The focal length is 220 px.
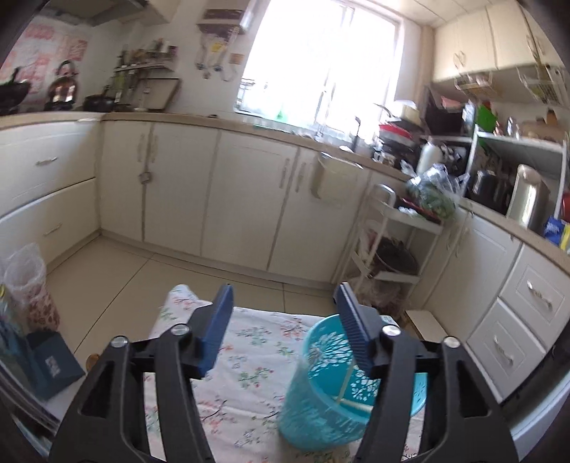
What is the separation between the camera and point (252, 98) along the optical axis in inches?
53.02

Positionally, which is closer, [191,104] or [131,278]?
[131,278]

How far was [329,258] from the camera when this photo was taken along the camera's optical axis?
1156 mm

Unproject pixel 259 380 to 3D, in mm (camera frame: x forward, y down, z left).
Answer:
(254, 210, 34)

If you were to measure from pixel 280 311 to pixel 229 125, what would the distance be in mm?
911

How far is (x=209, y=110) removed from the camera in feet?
4.294

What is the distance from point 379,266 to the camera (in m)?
0.917

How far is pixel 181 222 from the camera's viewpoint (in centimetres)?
104.7

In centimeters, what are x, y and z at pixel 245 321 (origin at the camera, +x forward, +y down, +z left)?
(35.7, 15.8, 6.5)

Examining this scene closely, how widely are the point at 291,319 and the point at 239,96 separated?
148.5 cm

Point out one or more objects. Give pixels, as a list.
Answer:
- teal basket [320, 399]
- bright window [320, 60]

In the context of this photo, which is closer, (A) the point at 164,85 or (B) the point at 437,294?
(B) the point at 437,294

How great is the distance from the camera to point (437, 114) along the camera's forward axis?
1.136 meters

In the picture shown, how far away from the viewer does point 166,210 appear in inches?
40.12

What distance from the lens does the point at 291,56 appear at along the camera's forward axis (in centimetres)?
123.6

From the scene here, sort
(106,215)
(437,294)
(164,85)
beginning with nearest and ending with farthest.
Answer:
(437,294) → (106,215) → (164,85)

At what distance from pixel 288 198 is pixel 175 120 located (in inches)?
26.46

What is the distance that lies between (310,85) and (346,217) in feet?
3.372
